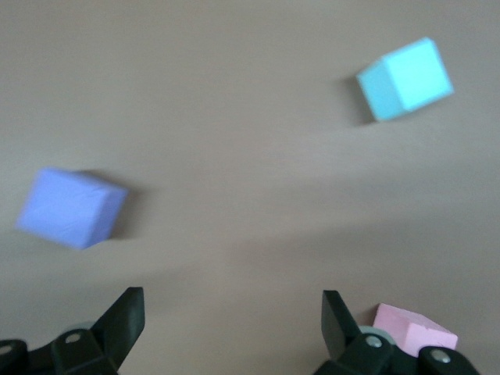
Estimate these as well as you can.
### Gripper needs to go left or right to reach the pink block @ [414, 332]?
Right

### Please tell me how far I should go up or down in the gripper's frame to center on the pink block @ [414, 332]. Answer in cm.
10.3 cm down

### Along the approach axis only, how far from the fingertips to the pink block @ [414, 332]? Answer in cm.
~14.9 cm

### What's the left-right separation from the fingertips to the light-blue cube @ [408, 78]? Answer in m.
0.169 m right

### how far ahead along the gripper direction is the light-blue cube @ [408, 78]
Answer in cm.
~15.5 cm

